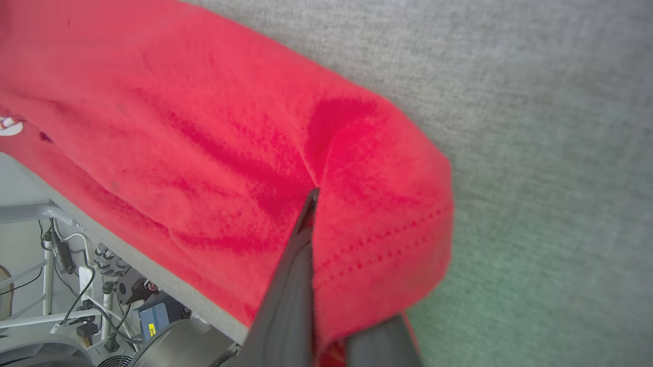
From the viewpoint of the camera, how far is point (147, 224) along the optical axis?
0.143 m

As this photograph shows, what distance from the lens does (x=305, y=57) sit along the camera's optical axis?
92 mm

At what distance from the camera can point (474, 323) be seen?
0.087 meters

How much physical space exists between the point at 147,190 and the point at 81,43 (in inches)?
3.84

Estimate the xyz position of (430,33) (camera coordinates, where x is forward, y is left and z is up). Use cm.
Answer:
(7.7, -3.3, 4.6)

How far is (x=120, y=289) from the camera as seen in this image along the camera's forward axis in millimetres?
486

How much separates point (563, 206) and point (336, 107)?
7.6 cm

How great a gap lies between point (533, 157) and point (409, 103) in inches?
1.59

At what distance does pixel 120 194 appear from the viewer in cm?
14.0

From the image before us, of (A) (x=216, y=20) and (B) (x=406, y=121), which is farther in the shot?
(A) (x=216, y=20)

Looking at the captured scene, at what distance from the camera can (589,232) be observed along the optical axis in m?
0.070

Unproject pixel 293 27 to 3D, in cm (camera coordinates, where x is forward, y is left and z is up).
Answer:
(9.3, 1.2, 5.7)

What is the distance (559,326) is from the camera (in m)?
0.077

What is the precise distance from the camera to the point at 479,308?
3.38 inches

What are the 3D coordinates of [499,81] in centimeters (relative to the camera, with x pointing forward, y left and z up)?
(7.2, -5.2, 2.9)

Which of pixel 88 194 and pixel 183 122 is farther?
pixel 88 194

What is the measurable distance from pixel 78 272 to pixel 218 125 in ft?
3.780

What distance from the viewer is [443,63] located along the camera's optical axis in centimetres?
7.7

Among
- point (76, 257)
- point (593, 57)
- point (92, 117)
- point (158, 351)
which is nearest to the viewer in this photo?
point (593, 57)

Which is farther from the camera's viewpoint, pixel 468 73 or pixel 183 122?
pixel 183 122

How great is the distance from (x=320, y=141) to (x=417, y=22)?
49 mm

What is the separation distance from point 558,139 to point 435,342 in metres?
0.083

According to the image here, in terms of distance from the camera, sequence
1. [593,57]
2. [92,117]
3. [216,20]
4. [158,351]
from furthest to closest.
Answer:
[158,351], [92,117], [216,20], [593,57]
